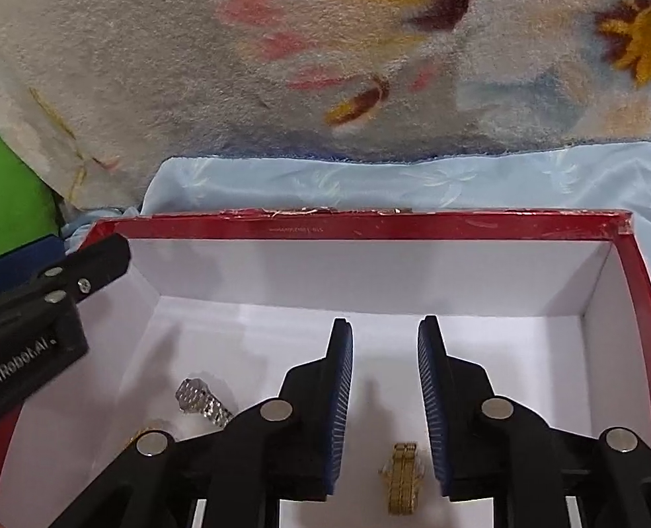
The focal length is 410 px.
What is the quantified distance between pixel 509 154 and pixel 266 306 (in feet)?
0.648

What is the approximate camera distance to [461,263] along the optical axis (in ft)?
0.636

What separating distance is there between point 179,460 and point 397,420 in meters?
0.163

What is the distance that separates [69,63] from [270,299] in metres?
0.256

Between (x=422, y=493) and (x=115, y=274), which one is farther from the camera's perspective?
(x=422, y=493)

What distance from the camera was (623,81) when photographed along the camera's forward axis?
0.586 ft

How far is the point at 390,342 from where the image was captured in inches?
9.50

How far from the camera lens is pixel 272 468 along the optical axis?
0.233ft

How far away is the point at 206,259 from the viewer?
0.251 meters

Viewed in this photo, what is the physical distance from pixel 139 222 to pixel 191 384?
11.1 centimetres

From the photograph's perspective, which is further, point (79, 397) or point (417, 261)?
point (79, 397)

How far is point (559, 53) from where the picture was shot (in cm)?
18.4

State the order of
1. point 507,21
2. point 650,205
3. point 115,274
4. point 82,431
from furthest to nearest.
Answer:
point 82,431 → point 650,205 → point 507,21 → point 115,274

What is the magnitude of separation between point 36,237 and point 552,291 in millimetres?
511

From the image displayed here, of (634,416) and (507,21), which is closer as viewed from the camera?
(634,416)

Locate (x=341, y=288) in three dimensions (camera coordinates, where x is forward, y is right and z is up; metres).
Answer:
(0.238, 0.009, -0.014)

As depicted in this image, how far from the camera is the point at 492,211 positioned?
0.555 feet

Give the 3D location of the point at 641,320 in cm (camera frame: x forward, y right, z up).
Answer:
(12.6, 12.3, -2.5)

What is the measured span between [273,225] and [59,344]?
0.129m

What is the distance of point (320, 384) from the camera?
0.094 meters

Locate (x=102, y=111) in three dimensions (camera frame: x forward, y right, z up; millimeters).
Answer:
(303, -201, 126)

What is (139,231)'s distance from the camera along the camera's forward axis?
253mm

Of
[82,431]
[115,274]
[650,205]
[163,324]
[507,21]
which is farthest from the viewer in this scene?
[163,324]
